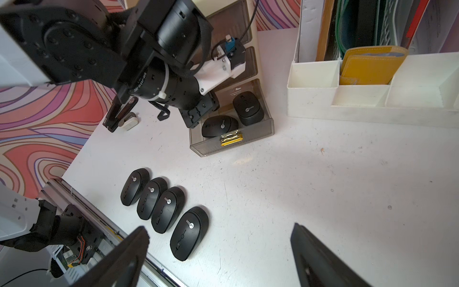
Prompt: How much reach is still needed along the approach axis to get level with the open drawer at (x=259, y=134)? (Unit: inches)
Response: 11.1

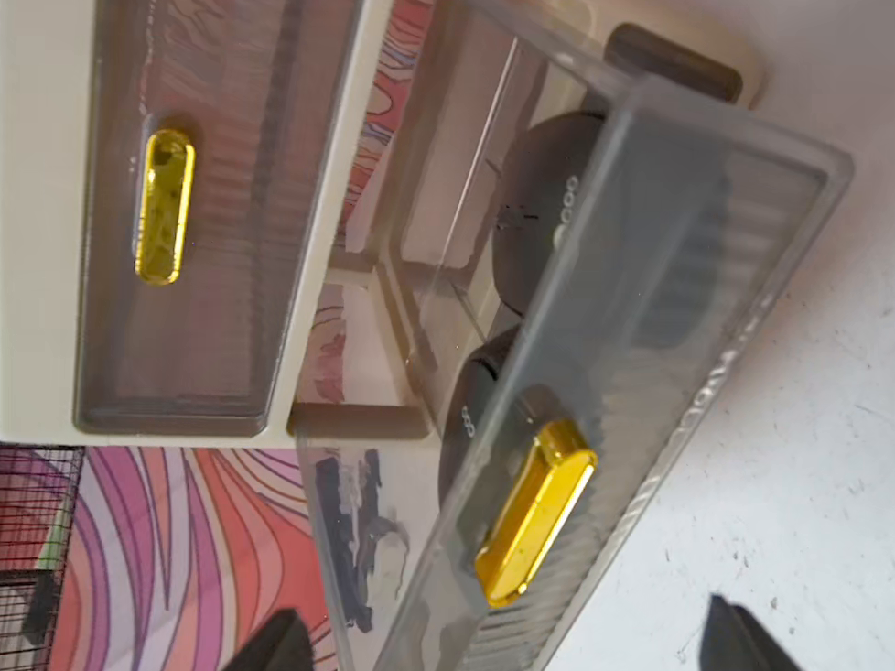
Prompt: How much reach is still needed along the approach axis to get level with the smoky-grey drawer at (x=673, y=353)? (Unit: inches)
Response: 2.2

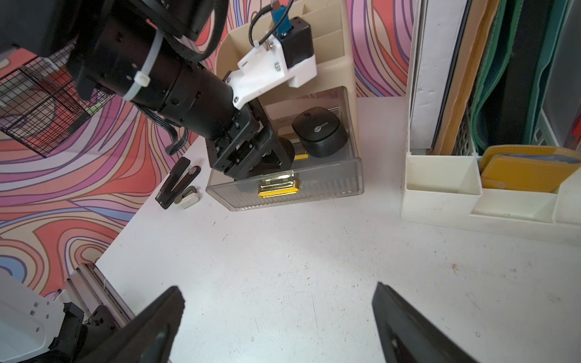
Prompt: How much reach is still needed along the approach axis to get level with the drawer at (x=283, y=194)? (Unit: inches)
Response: 6.5

